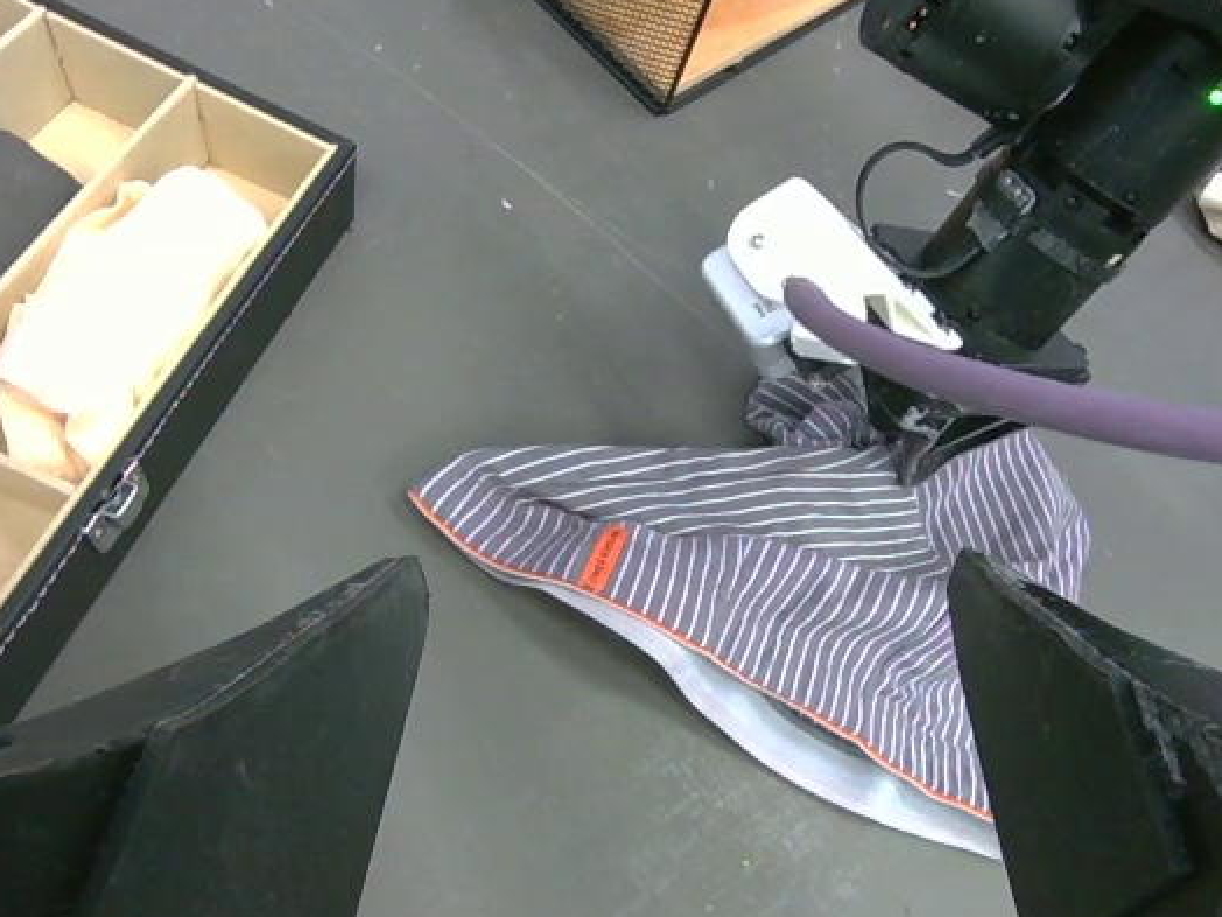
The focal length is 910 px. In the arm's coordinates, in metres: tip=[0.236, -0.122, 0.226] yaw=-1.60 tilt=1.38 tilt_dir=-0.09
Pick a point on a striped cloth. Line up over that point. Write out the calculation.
Striped cloth: pixel (775, 575)
Going straight down, the gripper lands at: (510, 782)
Error right in the image ~ 0.093 m
Error up in the image ~ 0.078 m
Image right, in the arm's axes = (cos(yaw), sin(yaw)) = (cos(-1.60), sin(-1.60)) = (-0.029, -1.000)
Image up, in the arm's axes = (-sin(yaw), cos(yaw)) = (1.000, -0.029)
Move = error right * image right + error up * image up = 0.093 * (-0.029, -1.000) + 0.078 * (1.000, -0.029) = (0.075, -0.095) m
Goal = tip + move = (0.236, -0.122) + (0.075, -0.095) = (0.311, -0.217) m
Distance to move = sqrt(0.075**2 + (-0.095)**2) = 0.121 m
Lined up before moving (within 0.02 m)? 0.121 >= 0.02, so no
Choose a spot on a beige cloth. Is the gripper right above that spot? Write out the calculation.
Beige cloth: pixel (138, 271)
Going straight down, the gripper lands at: (510, 782)
Error right in the image ~ -0.147 m
Error up in the image ~ 0.148 m
Image right, in the arm's axes = (cos(yaw), sin(yaw)) = (cos(-1.60), sin(-1.60)) = (-0.029, -1.000)
Image up, in the arm's axes = (-sin(yaw), cos(yaw)) = (1.000, -0.029)
Move = error right * image right + error up * image up = -0.147 * (-0.029, -1.000) + 0.148 * (1.000, -0.029) = (0.152, 0.143) m
Goal = tip + move = (0.236, -0.122) + (0.152, 0.143) = (0.388, 0.021) m
Distance to move = sqrt(0.152**2 + 0.143**2) = 0.209 m
Lined up (within 0.02 m)? 0.209 >= 0.02, so no
